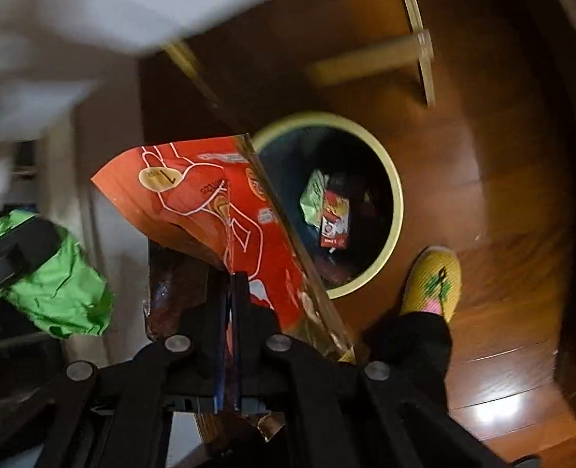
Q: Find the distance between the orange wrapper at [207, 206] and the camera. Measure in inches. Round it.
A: About 6 inches.
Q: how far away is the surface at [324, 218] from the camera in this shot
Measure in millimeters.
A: I'd say 549 millimeters.
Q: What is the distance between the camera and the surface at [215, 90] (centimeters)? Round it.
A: It's about 56 centimeters away.
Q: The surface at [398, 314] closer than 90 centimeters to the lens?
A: yes
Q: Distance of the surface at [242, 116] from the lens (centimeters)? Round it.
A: I'd estimate 64 centimeters.
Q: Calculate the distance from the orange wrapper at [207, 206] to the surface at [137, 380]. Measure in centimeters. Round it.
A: Somewhere around 9 centimeters.
